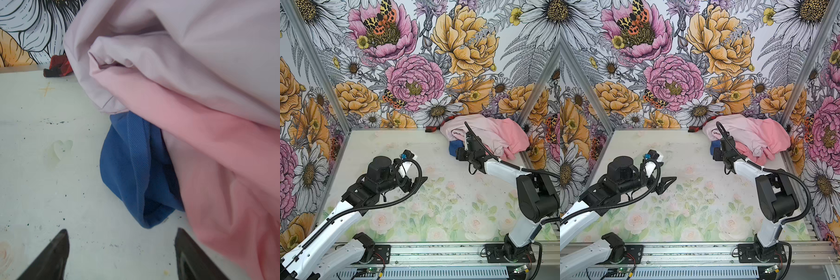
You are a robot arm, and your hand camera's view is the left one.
finger alignment to the cloth at (134, 169):
right: 0.5 in; up: 0.3 in
depth of the cloth at (134, 169):
5.4 in
